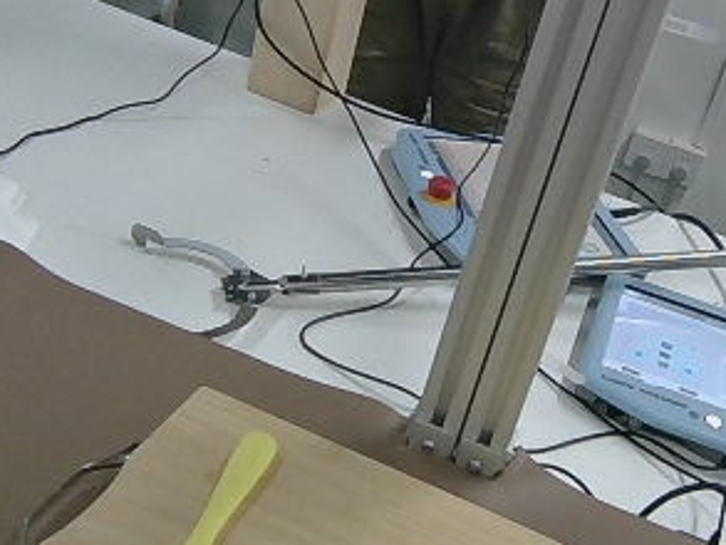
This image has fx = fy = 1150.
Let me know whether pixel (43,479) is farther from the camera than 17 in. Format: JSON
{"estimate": true}
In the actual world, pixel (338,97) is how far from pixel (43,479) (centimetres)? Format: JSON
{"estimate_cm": 85}
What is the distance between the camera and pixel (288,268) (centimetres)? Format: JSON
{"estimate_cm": 109}
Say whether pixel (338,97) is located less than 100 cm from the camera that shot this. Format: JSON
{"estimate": false}
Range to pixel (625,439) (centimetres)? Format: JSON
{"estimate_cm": 97}
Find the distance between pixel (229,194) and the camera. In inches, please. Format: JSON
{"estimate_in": 47}
